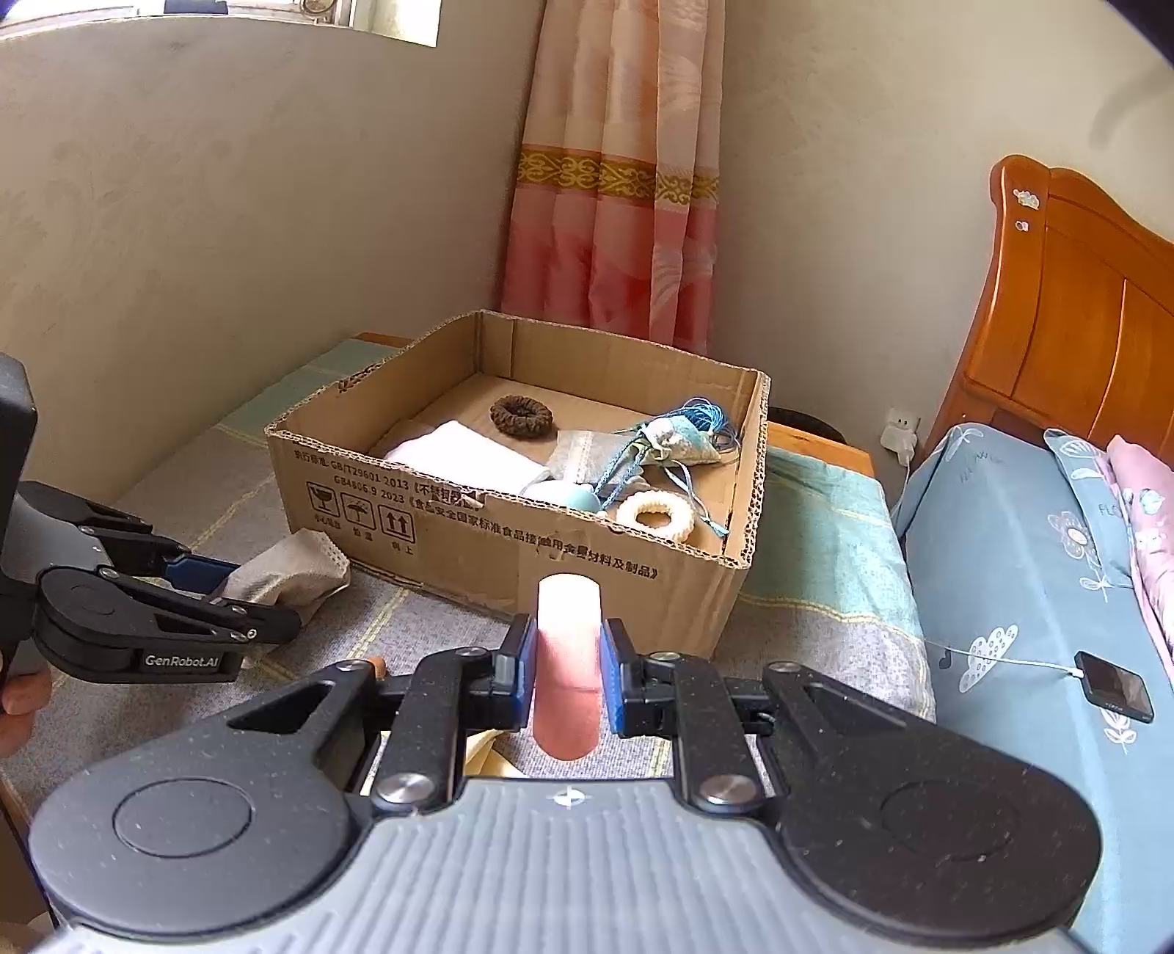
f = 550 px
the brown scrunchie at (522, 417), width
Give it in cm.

4.6 centimetres.

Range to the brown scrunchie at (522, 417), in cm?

38.4 centimetres.

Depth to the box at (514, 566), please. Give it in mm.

246 millimetres.

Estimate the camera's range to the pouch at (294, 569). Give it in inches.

9.3 inches.

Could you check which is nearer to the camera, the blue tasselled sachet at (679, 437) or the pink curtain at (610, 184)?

The blue tasselled sachet.

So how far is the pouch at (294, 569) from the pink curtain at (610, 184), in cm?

74.1 centimetres.

